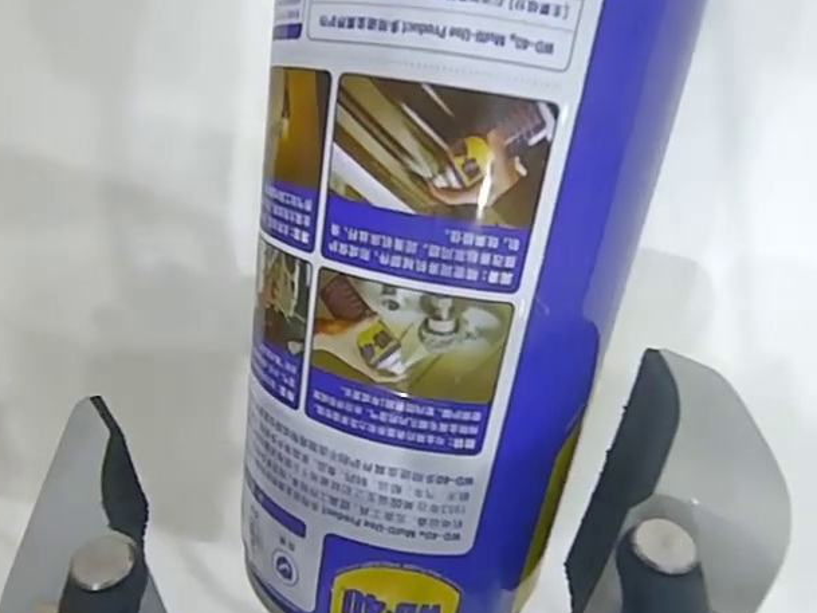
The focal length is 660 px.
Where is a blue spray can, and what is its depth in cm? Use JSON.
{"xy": [436, 87], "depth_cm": 8.4}
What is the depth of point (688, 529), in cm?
8.0
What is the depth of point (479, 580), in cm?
11.3
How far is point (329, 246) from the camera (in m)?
0.10
